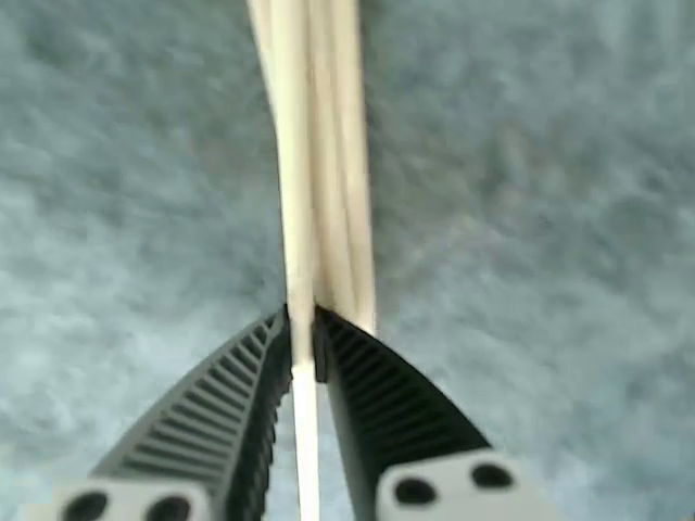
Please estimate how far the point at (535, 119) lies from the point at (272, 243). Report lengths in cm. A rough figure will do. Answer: ~7 cm
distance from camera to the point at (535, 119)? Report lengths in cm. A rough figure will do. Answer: ~11 cm
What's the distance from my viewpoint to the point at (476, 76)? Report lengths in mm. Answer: ~101 mm
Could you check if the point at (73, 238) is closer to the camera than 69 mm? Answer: No
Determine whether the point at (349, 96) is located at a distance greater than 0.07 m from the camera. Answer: Yes
